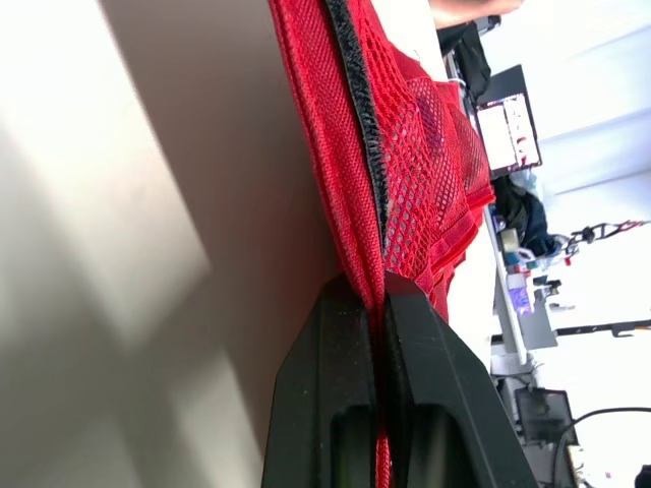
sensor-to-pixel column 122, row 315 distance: 8.3 cm
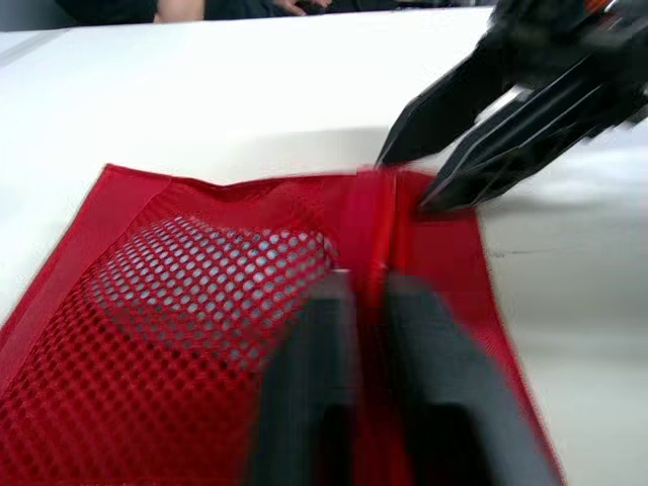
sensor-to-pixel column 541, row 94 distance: 13.3 cm
